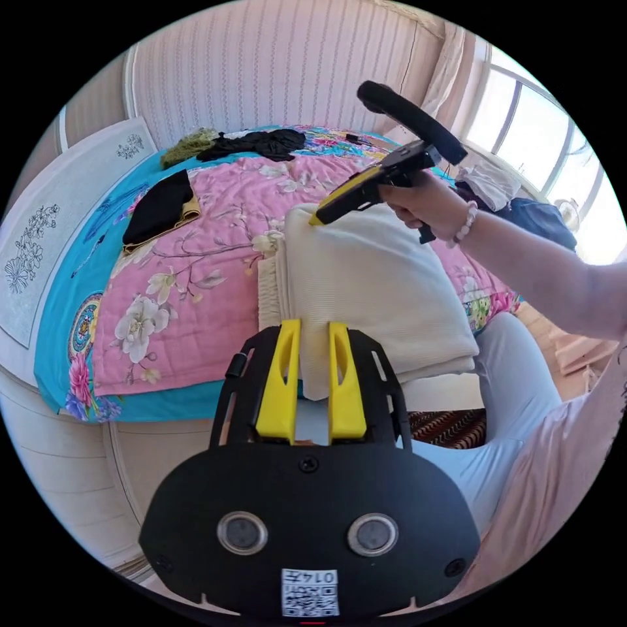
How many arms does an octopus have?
An octopus has eight arms.

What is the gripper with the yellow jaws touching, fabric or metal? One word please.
Fabric

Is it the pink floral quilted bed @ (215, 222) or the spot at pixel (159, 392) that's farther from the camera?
the pink floral quilted bed @ (215, 222)

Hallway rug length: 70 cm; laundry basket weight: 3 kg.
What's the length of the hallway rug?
The hallway rug is 70 cm long.

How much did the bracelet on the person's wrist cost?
Can't tell from a photo.

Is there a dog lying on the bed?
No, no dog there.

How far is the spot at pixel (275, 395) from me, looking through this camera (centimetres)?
~7.2 centimeters

